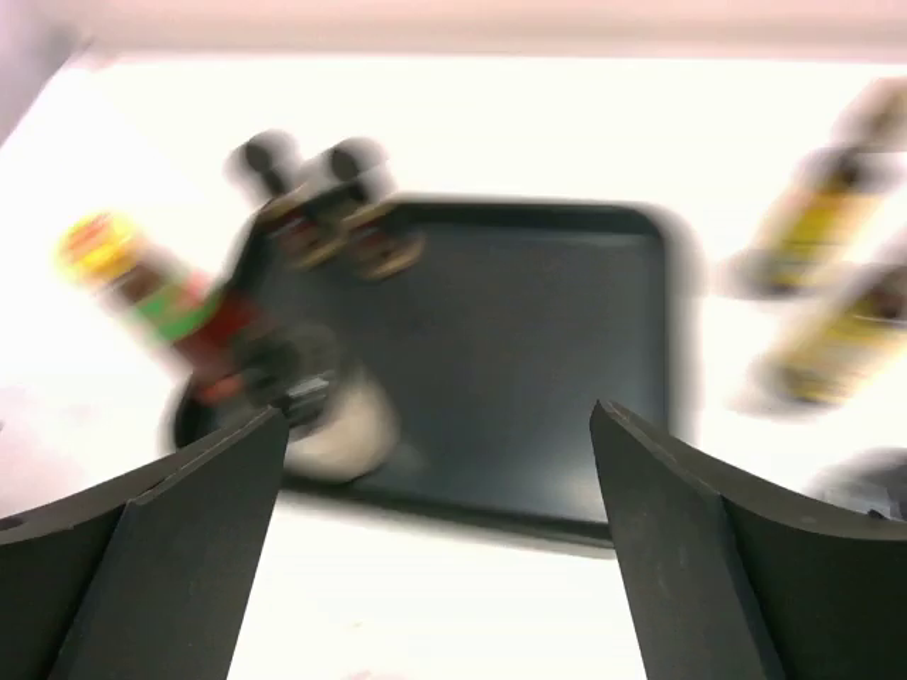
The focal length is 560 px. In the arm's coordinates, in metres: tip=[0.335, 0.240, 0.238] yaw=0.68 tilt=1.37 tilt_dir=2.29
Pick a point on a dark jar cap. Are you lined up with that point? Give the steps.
Dark jar cap: at (865, 483)
Spot straight below the gripper: (510, 544)
Gap right in the picture ≈ 0.159 m
Gap up in the picture ≈ 0.004 m
Picture right, in the arm's axes = (cos(yaw), sin(yaw)) = (cos(0.68), sin(0.68)) = (0.778, 0.629)
Picture up, in the arm's axes = (-sin(yaw), cos(yaw)) = (-0.629, 0.778)
Move = gap right × picture right + gap up × picture up = 0.159 × (0.778, 0.629) + 0.004 × (-0.629, 0.778) = (0.121, 0.103) m
New position = tip + move = (0.335, 0.240) + (0.121, 0.103) = (0.456, 0.343) m
Length of the move = √(0.121² + 0.103²) = 0.159 m
Lined up (within 0.02 m)? 0.159 ≥ 0.02, so no
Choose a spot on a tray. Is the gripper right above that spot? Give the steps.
Tray: at (525, 326)
Spot straight below the gripper: (510, 544)
Gap right in the picture ≈ 0.019 m
Gap up in the picture ≈ 0.148 m
Picture right, in the arm's axes = (cos(yaw), sin(yaw)) = (cos(0.68), sin(0.68)) = (0.778, 0.629)
Picture up, in the arm's axes = (-sin(yaw), cos(yaw)) = (-0.629, 0.778)
Move = gap right × picture right + gap up × picture up = 0.019 × (0.778, 0.629) + 0.148 × (-0.629, 0.778) = (-0.078, 0.127) m
New position = tip + move = (0.335, 0.240) + (-0.078, 0.127) = (0.257, 0.367) m
Length of the move = √((-0.078)² + 0.127²) = 0.149 m
Lined up (within 0.02 m)? 0.149 ≥ 0.02, so no
